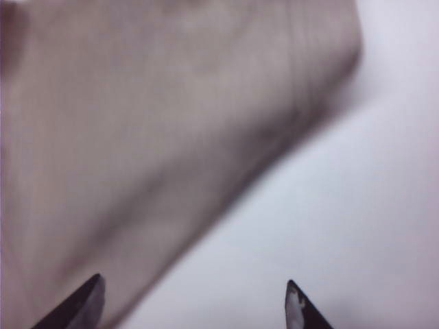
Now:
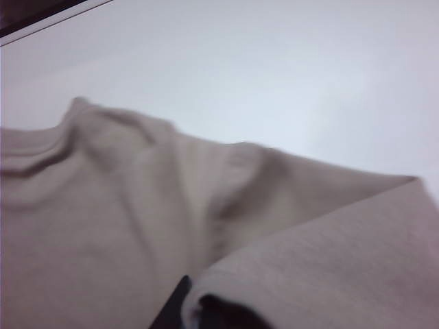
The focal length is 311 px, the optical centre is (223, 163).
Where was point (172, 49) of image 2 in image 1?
out of view
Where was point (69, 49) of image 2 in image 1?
out of view
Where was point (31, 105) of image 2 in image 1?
out of view
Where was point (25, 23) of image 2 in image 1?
out of view
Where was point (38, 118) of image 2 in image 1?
out of view
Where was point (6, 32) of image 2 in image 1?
out of view
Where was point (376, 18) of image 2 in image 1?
out of view
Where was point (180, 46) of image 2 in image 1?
out of view
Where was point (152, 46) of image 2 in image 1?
out of view
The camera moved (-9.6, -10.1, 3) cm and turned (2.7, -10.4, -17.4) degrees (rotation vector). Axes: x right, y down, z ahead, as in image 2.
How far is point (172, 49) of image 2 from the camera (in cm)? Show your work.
In image 1: out of view, so can't triangulate
Depth by eye ≈ 27.8 cm
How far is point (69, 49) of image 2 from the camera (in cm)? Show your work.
In image 1: out of view, so can't triangulate
Depth by eye ≈ 35.4 cm
